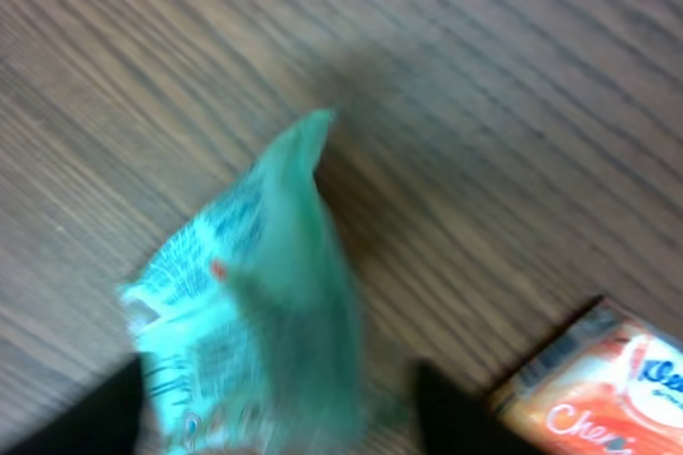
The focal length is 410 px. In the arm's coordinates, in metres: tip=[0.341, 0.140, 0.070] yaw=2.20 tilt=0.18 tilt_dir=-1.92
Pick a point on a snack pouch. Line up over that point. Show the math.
Snack pouch: pixel (597, 398)
Where the gripper would land: (303, 259)
Error right in the image ≈ 0.116 m
Error up in the image ≈ -0.048 m
Image right, in the arm's axes = (cos(yaw), sin(yaw)) = (cos(2.20), sin(2.20)) = (-0.589, 0.808)
Image up, in the arm's axes = (-sin(yaw), cos(yaw)) = (-0.808, -0.589)
Move = error right × image right + error up × image up = 0.116 × (-0.589, 0.808) + (-0.048) × (-0.808, -0.589) = (-0.030, 0.122) m
New position = tip + move = (0.341, 0.140) + (-0.030, 0.122) = (0.311, 0.262) m
Distance to move = √((-0.030)² + 0.122²) = 0.126 m
Lined up before moving (within 0.02 m)? 0.126 ≥ 0.02, so no
